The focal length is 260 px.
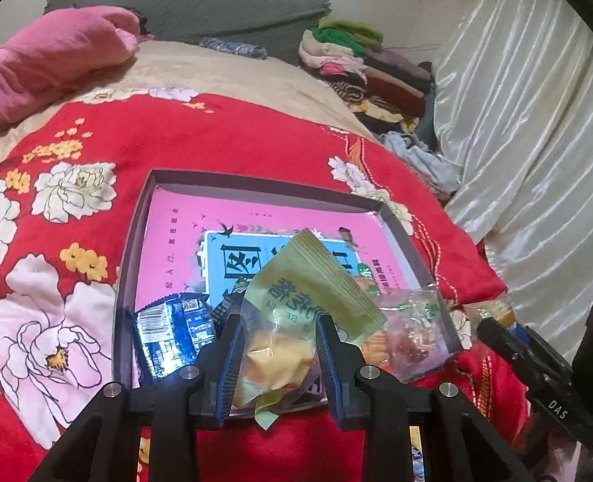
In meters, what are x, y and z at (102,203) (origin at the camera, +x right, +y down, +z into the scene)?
(-0.184, -0.039, 0.200)

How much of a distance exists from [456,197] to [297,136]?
1216 mm

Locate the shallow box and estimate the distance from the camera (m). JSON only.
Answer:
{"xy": [135, 261], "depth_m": 0.177}

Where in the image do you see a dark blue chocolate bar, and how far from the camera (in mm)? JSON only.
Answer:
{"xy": [173, 333], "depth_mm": 143}

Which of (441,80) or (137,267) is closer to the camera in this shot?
(137,267)

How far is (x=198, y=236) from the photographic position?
0.764 ft

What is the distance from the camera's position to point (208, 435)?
0.118 m

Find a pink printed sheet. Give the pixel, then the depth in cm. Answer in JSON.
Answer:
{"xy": [186, 235], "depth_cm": 22.7}

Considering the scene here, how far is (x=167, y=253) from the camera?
20.6cm

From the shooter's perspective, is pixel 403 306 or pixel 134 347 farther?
pixel 403 306

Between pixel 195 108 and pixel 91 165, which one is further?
pixel 195 108

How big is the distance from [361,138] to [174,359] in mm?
626

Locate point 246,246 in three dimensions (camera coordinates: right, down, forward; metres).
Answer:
(-0.048, 0.005, 0.246)

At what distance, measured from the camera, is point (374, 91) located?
1472mm

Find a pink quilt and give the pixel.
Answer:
[33, 69]

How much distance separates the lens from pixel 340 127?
686 millimetres

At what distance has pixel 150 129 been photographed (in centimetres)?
32.5

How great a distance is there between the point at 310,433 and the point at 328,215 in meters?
0.246

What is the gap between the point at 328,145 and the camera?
50.7 cm

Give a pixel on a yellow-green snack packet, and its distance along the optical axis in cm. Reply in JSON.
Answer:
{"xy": [288, 325], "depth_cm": 10.7}

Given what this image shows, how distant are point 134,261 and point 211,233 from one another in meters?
0.082

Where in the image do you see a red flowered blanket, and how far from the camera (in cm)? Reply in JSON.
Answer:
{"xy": [203, 142], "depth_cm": 35.3}

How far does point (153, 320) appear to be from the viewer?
5.57 inches
